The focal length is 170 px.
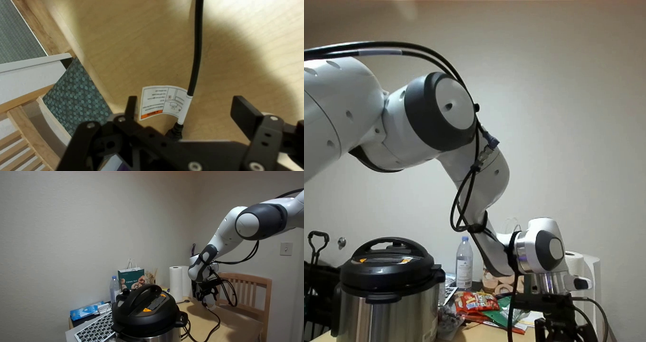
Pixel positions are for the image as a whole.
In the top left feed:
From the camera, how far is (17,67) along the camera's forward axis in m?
0.875

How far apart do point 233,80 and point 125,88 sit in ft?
0.487

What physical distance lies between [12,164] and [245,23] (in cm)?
87.2

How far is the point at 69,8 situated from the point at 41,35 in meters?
1.141

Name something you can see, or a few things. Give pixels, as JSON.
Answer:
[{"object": "thin black cable", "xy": [197, 55]}]

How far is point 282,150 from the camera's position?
116 millimetres

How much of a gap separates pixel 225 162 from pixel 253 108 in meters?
0.069

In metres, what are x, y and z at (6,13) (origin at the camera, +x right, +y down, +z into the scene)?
(-1.084, -0.536, 1.290)

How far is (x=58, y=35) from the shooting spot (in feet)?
3.711

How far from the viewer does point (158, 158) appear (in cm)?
7.9

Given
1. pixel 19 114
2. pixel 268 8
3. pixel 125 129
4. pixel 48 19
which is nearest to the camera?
pixel 125 129

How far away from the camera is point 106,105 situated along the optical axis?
62.6 cm

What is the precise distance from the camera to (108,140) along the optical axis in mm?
112

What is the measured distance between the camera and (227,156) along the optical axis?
0.086 m

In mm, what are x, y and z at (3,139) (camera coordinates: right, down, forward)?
(-561, 203, 657)

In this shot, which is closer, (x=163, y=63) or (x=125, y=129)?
(x=125, y=129)

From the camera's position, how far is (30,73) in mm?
937

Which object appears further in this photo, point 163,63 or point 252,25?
point 163,63
